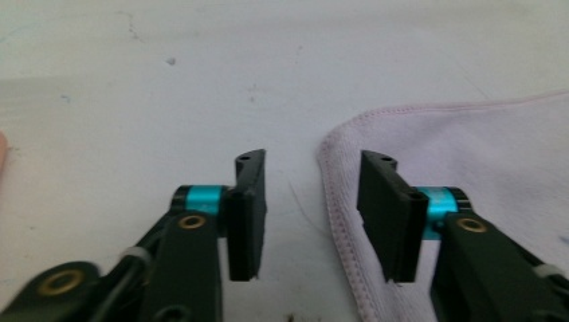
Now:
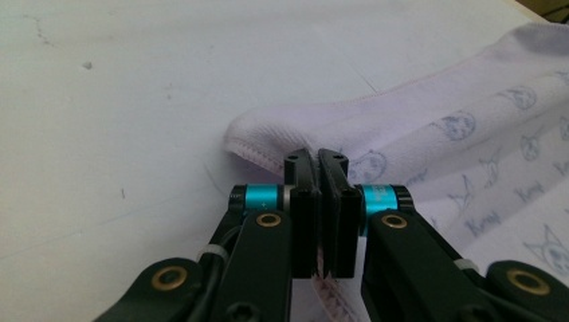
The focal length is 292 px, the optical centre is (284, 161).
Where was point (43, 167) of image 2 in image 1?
[116, 167]
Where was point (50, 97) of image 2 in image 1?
[132, 92]
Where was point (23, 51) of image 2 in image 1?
[114, 45]
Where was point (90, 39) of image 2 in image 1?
[176, 35]
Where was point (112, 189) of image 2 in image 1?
hidden
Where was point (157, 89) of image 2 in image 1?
[240, 90]
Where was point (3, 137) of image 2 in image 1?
[83, 131]
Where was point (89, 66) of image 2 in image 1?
[172, 62]
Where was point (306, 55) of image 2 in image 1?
[408, 61]
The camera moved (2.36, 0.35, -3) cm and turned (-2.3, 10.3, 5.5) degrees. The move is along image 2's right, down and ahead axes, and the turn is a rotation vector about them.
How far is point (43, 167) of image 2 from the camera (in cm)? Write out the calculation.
Same point in image 1: (116, 167)
Lens distortion: small
With the camera's turn undone = (116, 167) rotated by (2.3, -10.3, -5.5) degrees = (39, 176)
Disparity in y = 176 - 167 = 9 px, too small to triangulate
Estimated depth ≈ 14.4 cm
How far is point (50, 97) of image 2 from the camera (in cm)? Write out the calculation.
Same point in image 1: (132, 92)
Lens distortion: small
With the camera's turn undone = (132, 92) rotated by (2.3, -10.3, -5.5) degrees = (48, 90)
Disparity in y = 90 - 97 = -7 px, too small to triangulate
Estimated depth ≈ 16.9 cm
